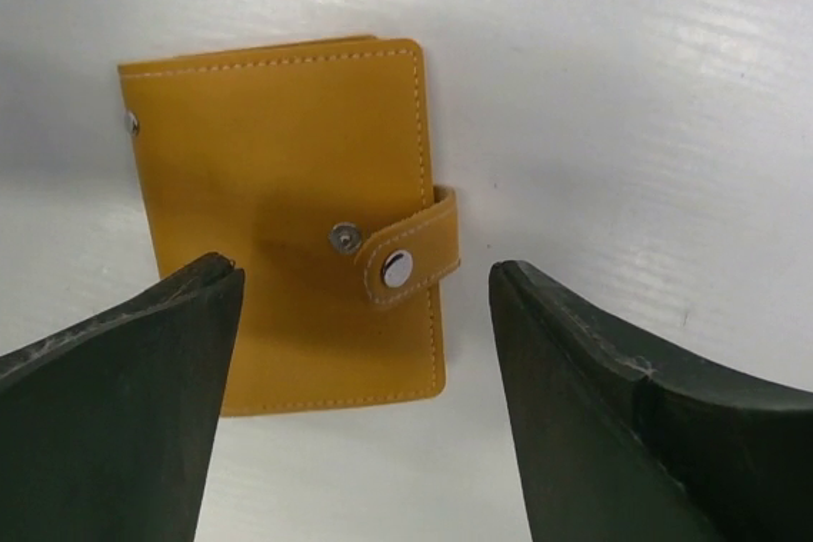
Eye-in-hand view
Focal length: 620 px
The card holder appears at a camera distance of 16.6 centimetres.
In the real scene, the shiny metal snap near (397,269) and the card holder near (273,185) are separated by 4.0 centimetres, point to point.
The shiny metal snap has a depth from the camera of 16.0 centimetres.
The breadth of the card holder is about 8.5 centimetres.
